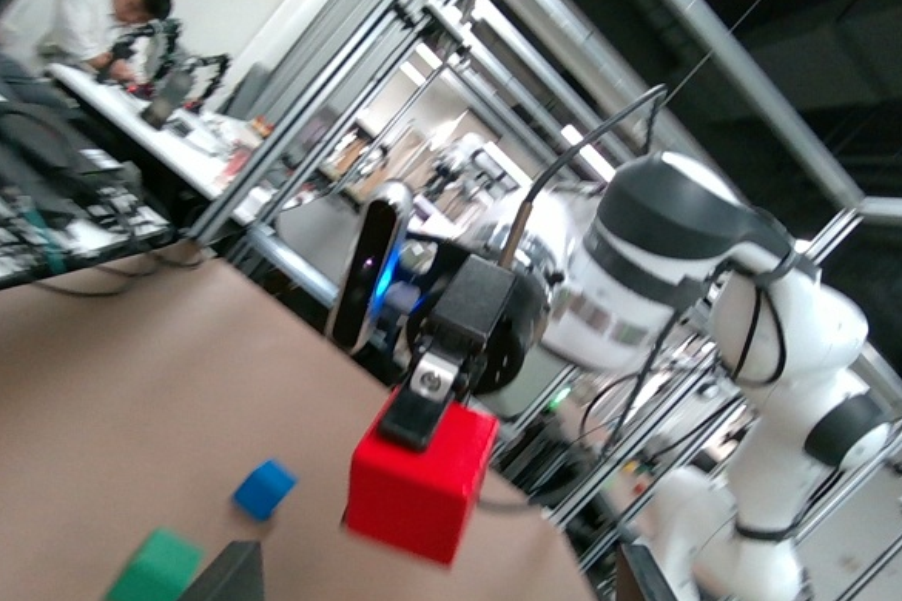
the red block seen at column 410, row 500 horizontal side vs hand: left
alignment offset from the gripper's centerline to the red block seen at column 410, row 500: left by 0.03 m, then down by 0.04 m
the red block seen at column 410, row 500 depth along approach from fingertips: 0.15 m
